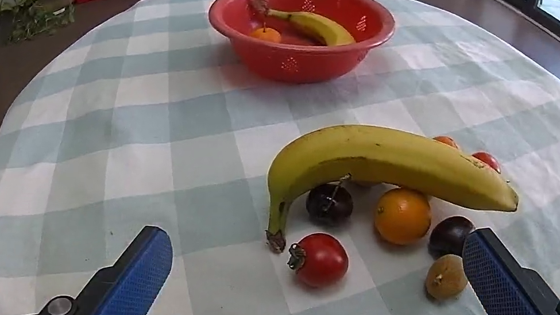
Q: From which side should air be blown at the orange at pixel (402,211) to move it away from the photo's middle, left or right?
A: left
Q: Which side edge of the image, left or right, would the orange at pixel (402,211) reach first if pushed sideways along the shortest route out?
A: right
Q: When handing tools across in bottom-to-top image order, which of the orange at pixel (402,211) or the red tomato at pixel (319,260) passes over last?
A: the orange
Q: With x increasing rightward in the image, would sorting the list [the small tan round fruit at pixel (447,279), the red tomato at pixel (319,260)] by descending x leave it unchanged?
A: yes
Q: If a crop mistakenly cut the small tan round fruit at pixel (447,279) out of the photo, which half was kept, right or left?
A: left
